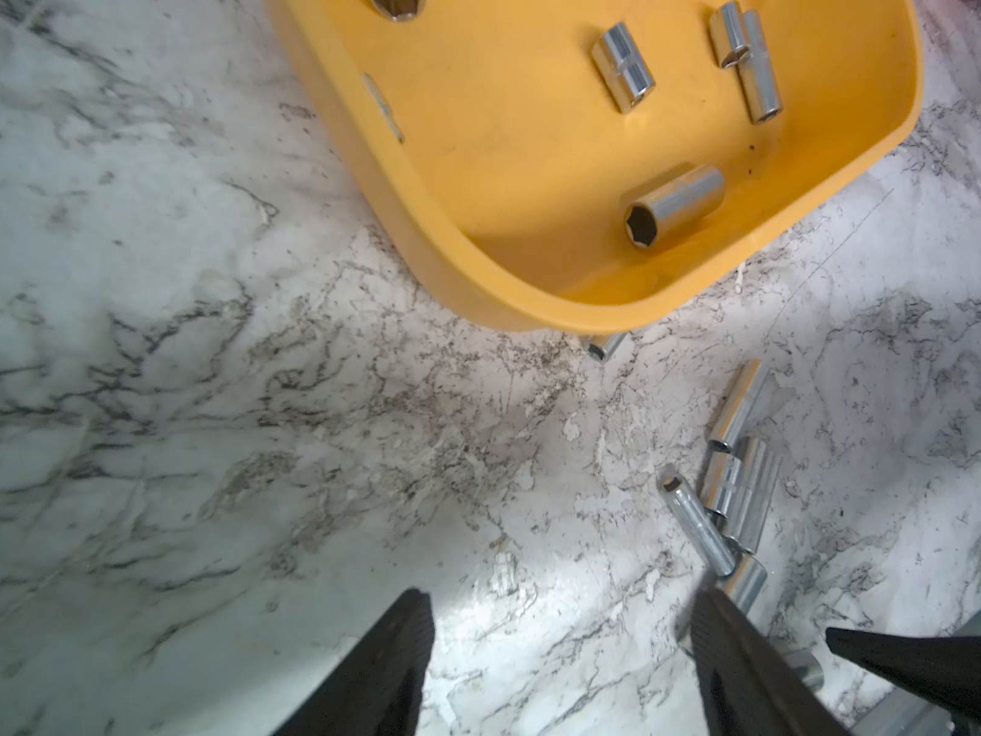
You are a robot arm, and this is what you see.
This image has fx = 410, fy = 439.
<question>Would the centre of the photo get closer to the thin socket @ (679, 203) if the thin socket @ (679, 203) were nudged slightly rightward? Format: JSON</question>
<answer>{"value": "no"}</answer>
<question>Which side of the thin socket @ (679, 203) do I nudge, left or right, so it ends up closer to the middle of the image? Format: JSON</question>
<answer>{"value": "right"}</answer>
